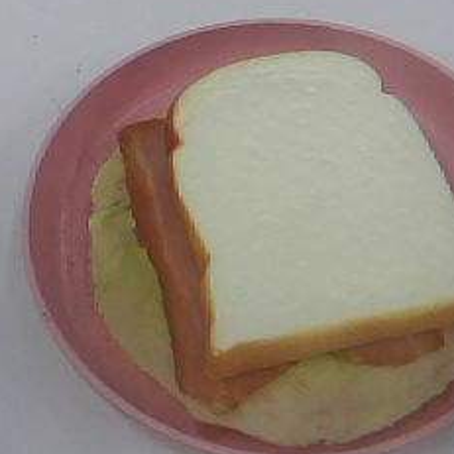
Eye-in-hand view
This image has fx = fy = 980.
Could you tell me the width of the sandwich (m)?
0.137 metres

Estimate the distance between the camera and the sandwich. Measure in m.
0.347 metres

